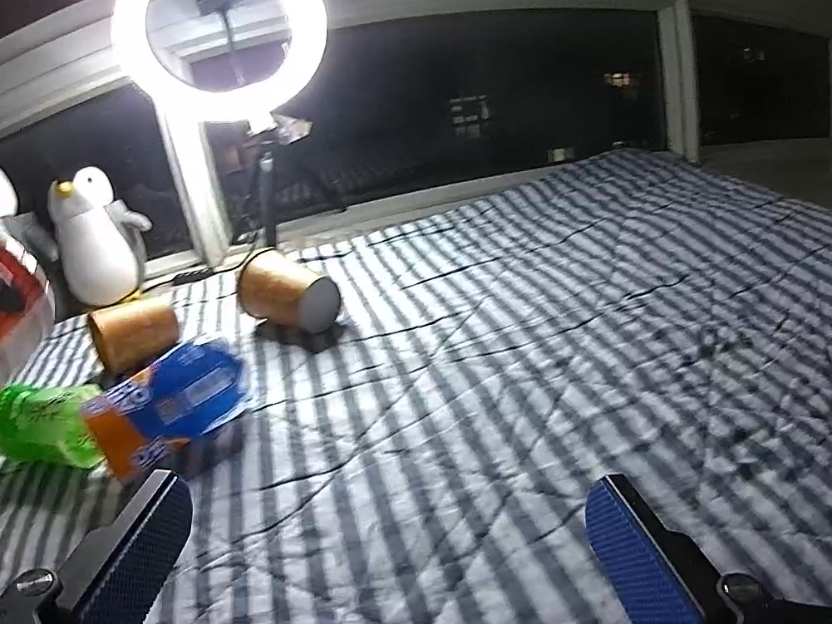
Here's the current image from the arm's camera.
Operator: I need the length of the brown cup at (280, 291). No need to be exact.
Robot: 4 in
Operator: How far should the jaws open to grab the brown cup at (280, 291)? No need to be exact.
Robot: 2 in
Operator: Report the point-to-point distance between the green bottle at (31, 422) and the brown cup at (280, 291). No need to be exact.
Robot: 10 in
